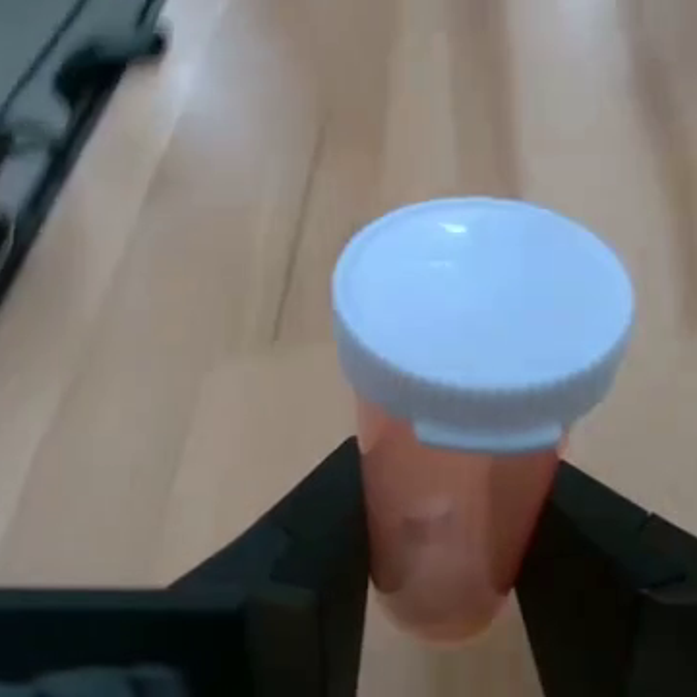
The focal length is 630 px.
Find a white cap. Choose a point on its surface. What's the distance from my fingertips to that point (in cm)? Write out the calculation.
Where the fingertips would meet: pixel (432, 458), depth ≈ 10.9 cm
White cap: pixel (486, 297), depth ≈ 5.6 cm
Ahead = object depth - fingertip depth = 5.6 - 10.9 = -5.3 cm
Right of the fingertips ≈ 0.0 cm
Down from the fingertips ≈ -2.3 cm
Total distance = √(ahead² + right² + down²) = √((-5.3)² + 0.0² + (-2.3)²) = 5.8 cm
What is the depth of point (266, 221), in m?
0.213
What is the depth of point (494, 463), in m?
0.061
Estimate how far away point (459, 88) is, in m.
0.231
